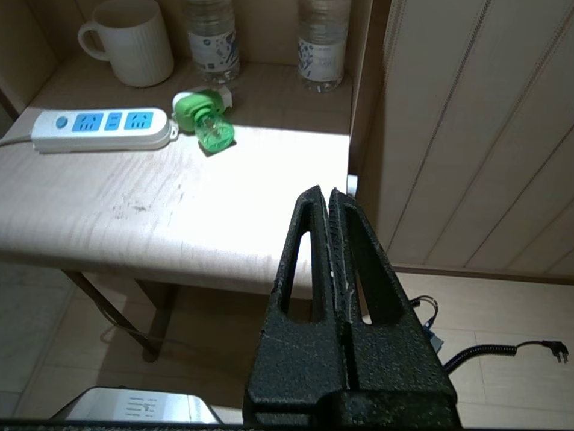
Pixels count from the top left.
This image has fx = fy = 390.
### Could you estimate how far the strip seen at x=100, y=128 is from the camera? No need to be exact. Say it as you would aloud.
twenty inches

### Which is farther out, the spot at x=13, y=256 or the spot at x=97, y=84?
the spot at x=97, y=84

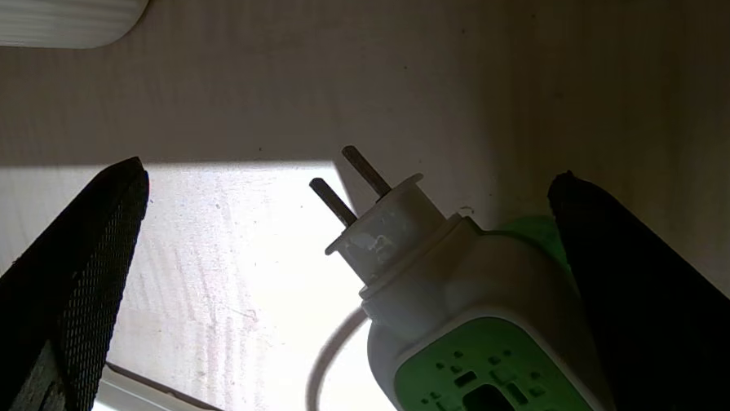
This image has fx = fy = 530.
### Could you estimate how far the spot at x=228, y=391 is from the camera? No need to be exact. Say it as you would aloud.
ten inches

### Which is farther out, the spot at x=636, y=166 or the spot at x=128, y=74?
the spot at x=128, y=74

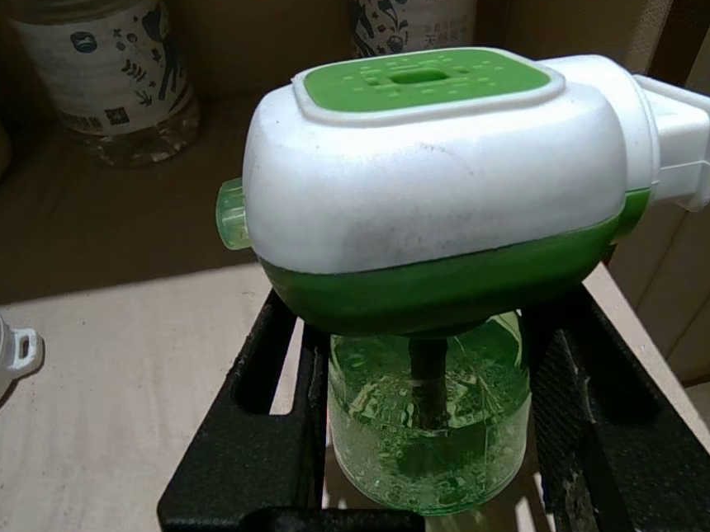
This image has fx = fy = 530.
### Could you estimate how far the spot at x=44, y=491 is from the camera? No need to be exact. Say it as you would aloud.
seven inches

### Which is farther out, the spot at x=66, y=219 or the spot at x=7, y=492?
the spot at x=66, y=219

